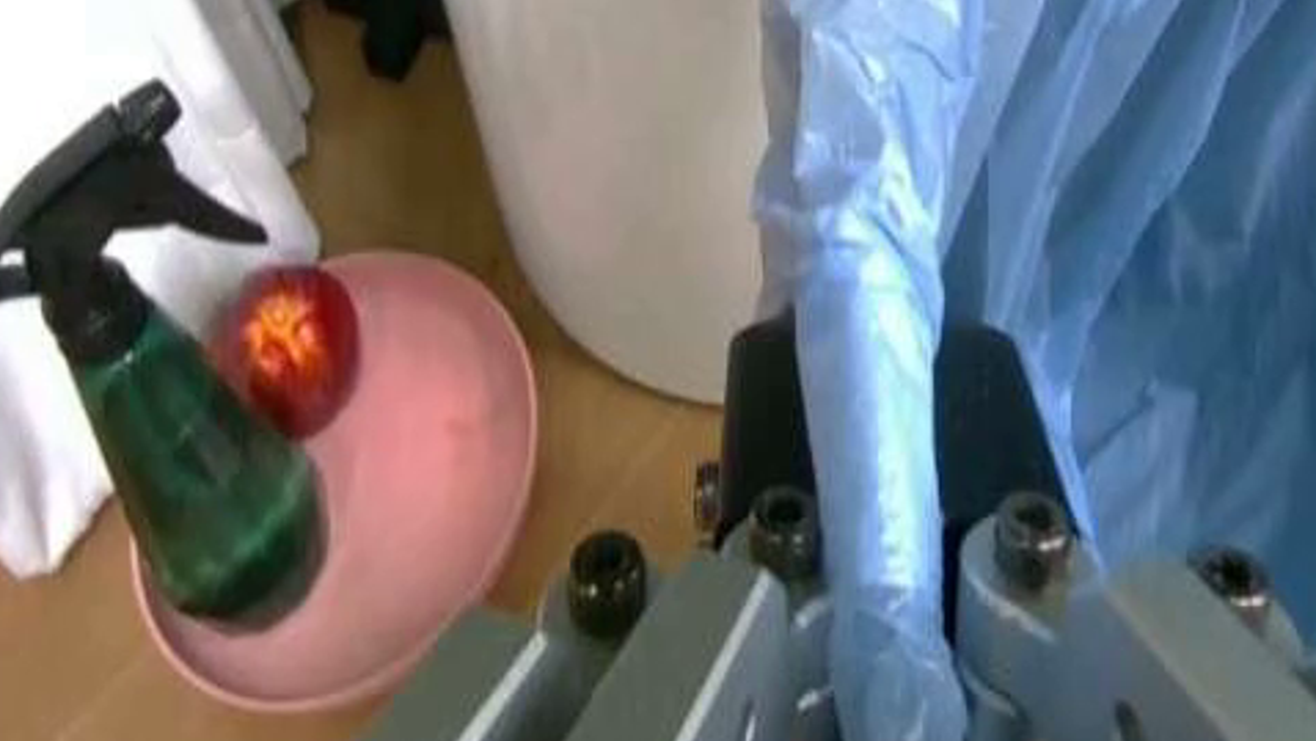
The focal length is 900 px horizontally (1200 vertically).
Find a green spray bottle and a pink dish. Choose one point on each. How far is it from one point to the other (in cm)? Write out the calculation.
Green spray bottle: at (218, 491), depth ≈ 41.3 cm
Pink dish: at (425, 455), depth ≈ 51.6 cm
Offset in the image plane ≈ 5.5 cm
Depth offset = 51.6 − 41.3 = 10.3 cm
Total distance = √(offset in the image plane² + depth offset²) = √(5.5² + 10.3²) = 11.7 cm
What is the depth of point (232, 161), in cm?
47.5
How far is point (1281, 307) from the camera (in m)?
0.231
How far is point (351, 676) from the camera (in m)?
0.454
